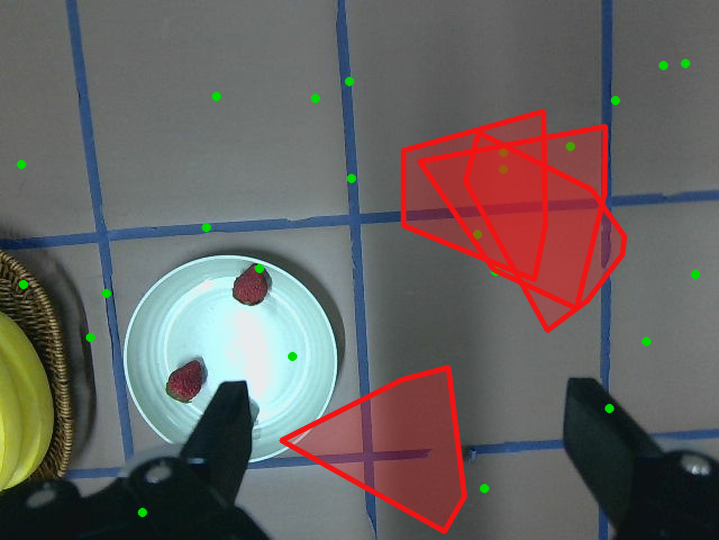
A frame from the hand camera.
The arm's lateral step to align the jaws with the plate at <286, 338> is 10 cm to the left.
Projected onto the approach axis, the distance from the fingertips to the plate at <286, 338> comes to 33 cm.
